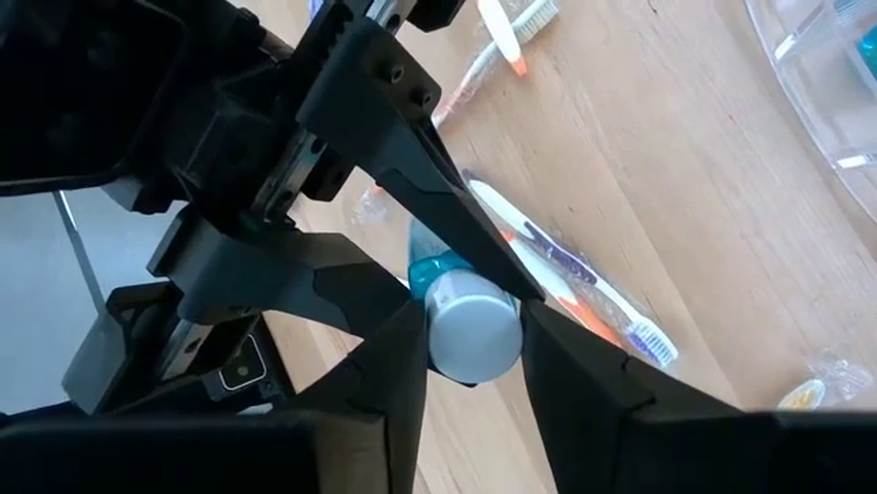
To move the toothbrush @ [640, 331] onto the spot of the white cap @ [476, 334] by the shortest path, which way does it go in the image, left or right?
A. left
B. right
A. left
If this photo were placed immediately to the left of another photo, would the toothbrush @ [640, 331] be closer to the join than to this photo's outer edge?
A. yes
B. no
A. yes
